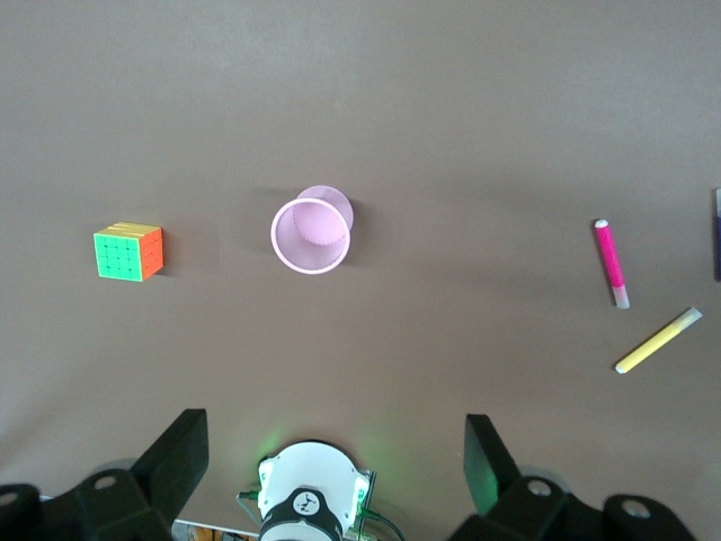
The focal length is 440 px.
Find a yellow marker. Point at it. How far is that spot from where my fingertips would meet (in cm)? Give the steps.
Where the fingertips would meet: pixel (336, 440), depth: about 16.4 cm
Yellow marker: pixel (659, 339), depth: about 60.9 cm
Ahead = object depth - fingertip depth = 60.9 - 16.4 = 44.5 cm
Right of the fingertips: about 42.7 cm
Down from the fingertips: about 2.8 cm
Straight-line distance = sqrt(ahead^2 + right^2 + down^2) = sqrt(44.5^2 + 42.7^2 + 2.8^2) = 61.7 cm
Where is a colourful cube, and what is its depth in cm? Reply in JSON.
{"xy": [128, 251], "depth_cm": 56.4}
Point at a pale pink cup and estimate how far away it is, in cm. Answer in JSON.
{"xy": [311, 230], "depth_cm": 58.6}
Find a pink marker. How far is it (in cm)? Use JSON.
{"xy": [611, 260], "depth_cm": 57.1}
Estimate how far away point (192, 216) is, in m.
0.604
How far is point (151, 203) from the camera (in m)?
0.601
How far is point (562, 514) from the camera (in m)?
0.097
